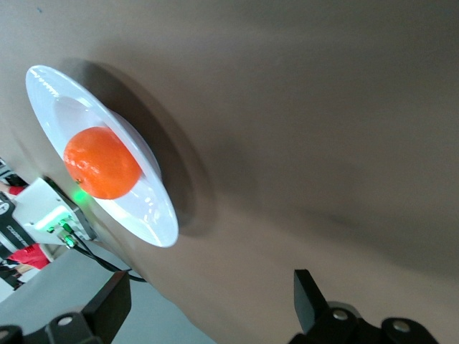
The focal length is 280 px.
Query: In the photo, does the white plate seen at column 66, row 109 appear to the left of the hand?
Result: Yes
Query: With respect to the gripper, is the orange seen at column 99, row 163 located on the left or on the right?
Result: It's left for the orange seen at column 99, row 163.
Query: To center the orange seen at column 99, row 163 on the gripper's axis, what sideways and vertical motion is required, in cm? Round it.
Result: The gripper should go 11 centimetres to the left and 6 centimetres up.
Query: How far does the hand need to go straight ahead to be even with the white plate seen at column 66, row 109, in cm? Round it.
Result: 13 centimetres ahead.
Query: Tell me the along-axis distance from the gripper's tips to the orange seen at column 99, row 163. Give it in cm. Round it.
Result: 9 centimetres from the fingertips.
